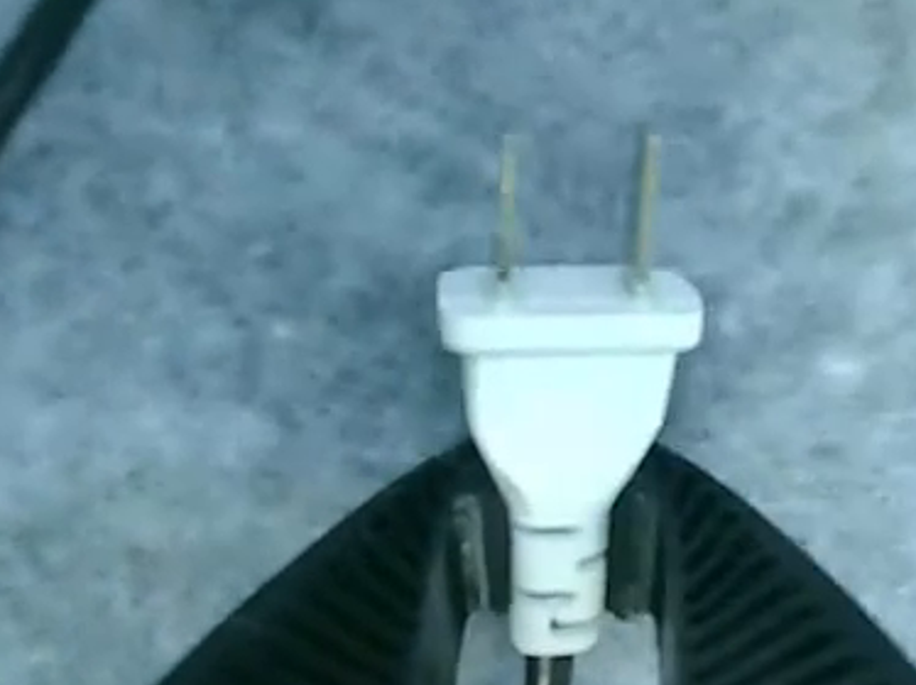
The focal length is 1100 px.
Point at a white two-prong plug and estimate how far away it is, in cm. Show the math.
Position in the image: (569, 346)
Edges: (465, 415), (675, 366)
Size in the image = √((675 − 465)² + (415 − 366)²) = 216 px
True size ≈ 2.2 cm
Depth = focal length × true size / size in the image = 1100 × 2.2 / 216 = 11.2 cm
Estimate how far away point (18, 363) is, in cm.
12.8
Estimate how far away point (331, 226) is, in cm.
12.3
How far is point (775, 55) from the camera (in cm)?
11.8
